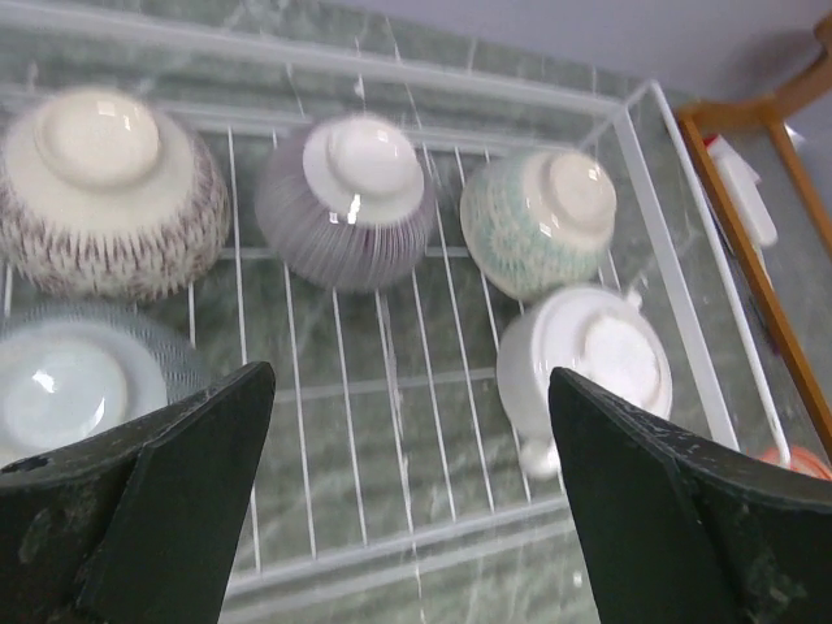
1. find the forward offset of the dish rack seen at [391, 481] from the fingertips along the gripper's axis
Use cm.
about 4.5 centimeters
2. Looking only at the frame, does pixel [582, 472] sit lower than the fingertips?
yes
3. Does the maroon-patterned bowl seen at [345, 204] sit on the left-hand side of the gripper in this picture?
yes
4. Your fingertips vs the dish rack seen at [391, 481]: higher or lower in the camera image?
higher
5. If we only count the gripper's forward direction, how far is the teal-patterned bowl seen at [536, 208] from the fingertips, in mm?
about 172 millimeters
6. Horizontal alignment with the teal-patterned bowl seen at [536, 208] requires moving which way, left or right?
right
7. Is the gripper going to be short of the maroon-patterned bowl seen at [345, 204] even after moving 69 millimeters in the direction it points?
yes
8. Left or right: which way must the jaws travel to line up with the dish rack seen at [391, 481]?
left
